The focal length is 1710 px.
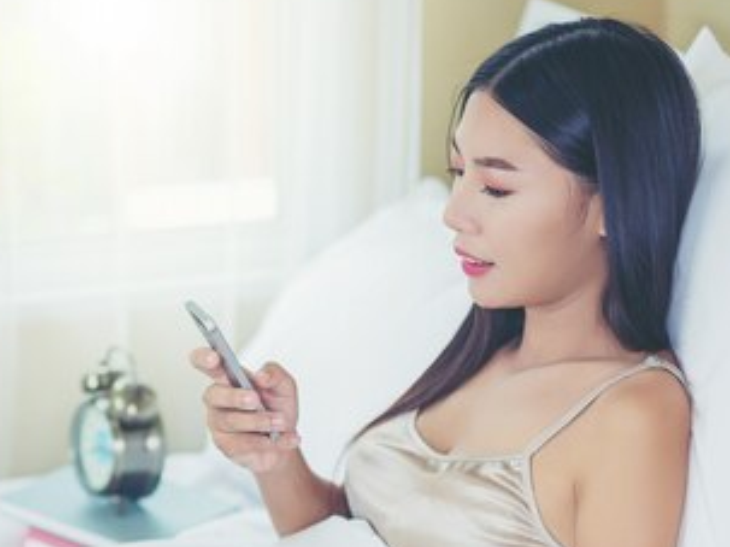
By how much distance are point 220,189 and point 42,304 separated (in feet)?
1.04

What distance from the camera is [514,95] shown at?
5.33 feet

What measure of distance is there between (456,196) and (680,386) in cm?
28

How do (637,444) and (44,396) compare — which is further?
(44,396)

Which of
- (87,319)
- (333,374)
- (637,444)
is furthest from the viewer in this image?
(87,319)

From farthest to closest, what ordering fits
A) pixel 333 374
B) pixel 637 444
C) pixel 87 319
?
pixel 87 319 → pixel 333 374 → pixel 637 444

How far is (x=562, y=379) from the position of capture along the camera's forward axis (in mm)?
1649

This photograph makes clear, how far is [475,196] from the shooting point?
65.1 inches

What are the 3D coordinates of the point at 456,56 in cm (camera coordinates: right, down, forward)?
(14, -34, 267)

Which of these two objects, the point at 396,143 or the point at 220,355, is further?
the point at 396,143

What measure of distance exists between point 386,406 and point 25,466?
83 cm

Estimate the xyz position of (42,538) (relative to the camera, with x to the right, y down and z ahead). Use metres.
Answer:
(-0.41, 0.34, 2.15)

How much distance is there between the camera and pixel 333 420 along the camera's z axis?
2.10 meters

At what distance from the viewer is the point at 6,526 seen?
86.7 inches

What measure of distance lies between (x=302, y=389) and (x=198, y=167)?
0.50 meters

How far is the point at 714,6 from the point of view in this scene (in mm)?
2474

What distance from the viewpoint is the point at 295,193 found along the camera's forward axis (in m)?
2.57

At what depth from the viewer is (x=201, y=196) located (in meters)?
2.56

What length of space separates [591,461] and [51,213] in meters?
1.19

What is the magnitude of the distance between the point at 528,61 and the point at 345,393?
62 cm

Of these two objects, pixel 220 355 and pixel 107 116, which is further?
pixel 107 116

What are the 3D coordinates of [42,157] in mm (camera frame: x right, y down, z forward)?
(-467, -168, 2460)

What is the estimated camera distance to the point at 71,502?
87.5 inches
